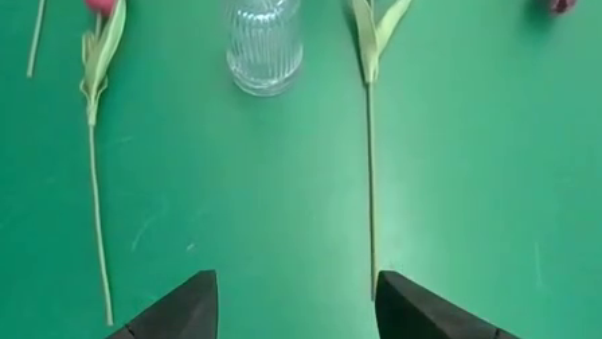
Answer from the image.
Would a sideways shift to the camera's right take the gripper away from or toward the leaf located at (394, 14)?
Toward
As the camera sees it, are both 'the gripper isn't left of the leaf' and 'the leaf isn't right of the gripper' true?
No
